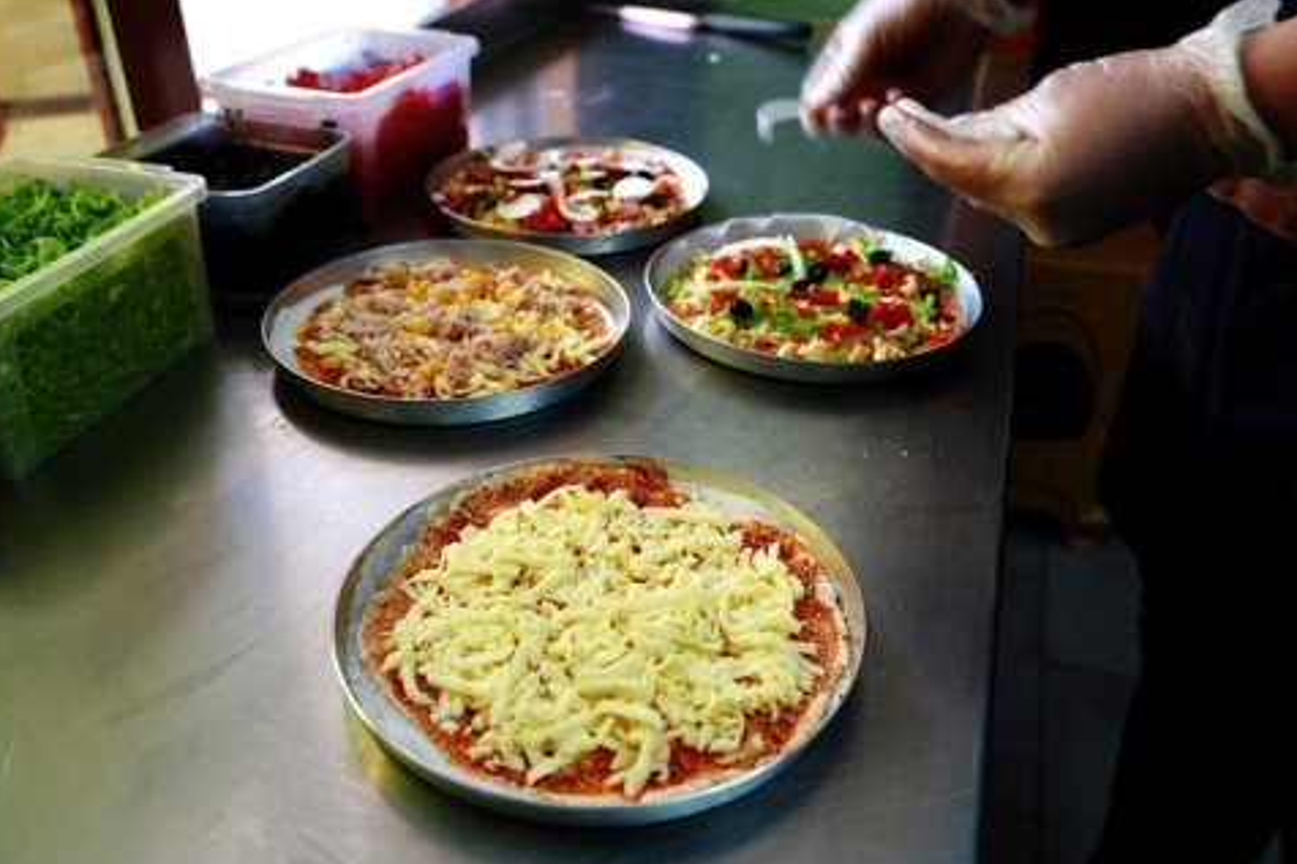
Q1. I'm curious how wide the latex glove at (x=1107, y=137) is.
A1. 3.6 inches

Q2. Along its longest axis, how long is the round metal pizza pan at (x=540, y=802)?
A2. 9.8 inches

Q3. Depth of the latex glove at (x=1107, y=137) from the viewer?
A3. 29.7 inches

